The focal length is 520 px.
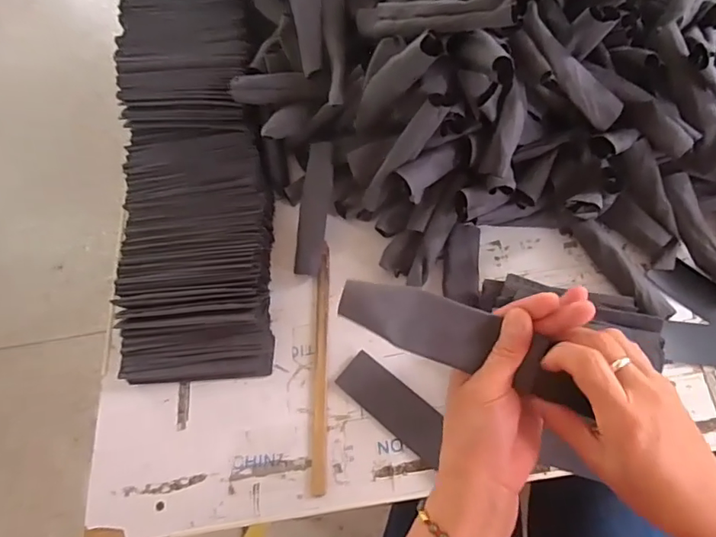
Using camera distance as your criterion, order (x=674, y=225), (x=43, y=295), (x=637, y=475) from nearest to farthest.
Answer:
(x=637, y=475) < (x=674, y=225) < (x=43, y=295)

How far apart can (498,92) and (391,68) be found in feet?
0.36

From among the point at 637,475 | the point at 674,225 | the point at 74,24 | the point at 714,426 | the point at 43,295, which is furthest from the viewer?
the point at 74,24

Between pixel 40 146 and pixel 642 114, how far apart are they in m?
2.02

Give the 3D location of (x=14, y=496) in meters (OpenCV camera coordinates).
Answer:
(-0.862, 0.581, 1.437)

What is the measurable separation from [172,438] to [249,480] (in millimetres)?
93

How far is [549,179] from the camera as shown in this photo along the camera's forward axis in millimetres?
540

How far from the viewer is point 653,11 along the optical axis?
1.815ft

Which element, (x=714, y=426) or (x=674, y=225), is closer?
(x=714, y=426)

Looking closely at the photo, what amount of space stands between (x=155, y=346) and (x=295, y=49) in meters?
0.36

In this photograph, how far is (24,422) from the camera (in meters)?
1.51

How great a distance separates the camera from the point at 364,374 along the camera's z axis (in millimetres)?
542

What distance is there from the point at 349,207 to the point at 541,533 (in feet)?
1.46

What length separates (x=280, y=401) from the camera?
1.793ft

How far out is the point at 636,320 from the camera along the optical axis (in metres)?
0.47

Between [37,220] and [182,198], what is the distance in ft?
5.17

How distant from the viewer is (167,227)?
0.60 metres

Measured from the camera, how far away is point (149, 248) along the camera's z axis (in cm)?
59.9

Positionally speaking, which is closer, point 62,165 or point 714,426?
point 714,426

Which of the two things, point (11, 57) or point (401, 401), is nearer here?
point (401, 401)

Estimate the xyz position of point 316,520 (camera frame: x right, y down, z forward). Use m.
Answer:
(-0.088, 0.575, 1.196)

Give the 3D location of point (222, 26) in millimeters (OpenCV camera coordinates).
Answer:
(-164, -301, 670)

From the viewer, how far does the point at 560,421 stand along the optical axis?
331 millimetres
